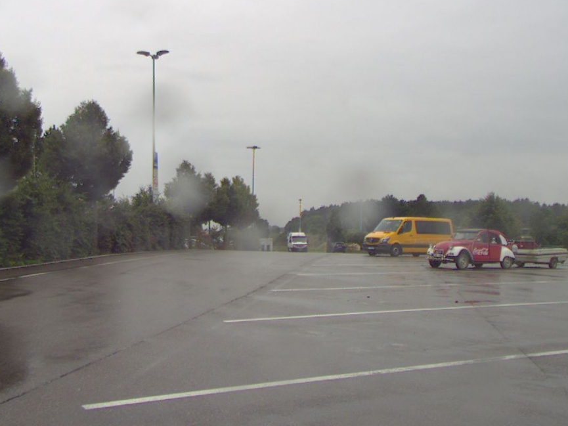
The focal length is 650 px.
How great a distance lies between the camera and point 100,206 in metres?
27.5

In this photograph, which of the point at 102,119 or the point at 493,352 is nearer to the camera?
the point at 493,352

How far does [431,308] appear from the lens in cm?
1214

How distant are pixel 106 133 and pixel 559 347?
69.8 ft

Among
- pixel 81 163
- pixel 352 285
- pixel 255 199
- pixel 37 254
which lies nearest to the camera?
pixel 352 285

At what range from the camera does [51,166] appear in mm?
25498

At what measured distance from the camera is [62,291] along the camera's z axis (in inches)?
470

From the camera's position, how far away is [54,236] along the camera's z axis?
869 inches

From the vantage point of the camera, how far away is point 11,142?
1861 centimetres

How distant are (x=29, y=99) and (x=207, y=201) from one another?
26.5 metres

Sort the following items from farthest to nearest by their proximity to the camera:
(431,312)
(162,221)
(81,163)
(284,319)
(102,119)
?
(162,221), (102,119), (81,163), (431,312), (284,319)

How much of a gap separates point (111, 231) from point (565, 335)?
836 inches

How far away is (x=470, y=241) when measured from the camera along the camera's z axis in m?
26.3

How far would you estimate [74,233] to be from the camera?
77.8 feet

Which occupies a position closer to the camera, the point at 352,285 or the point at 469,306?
the point at 469,306

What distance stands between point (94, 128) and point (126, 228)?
482cm

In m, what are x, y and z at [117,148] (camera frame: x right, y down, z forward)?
(-6.86, -2.58, 25.98)

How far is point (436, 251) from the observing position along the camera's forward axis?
1016 inches

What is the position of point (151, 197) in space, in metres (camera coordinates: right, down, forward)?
(-7.29, -0.86, 34.78)

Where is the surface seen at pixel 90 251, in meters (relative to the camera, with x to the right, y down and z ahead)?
(-7.64, 1.43, 24.61)

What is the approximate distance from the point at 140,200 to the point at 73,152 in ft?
28.4

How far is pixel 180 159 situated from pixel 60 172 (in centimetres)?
1607

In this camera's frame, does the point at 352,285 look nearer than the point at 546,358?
No
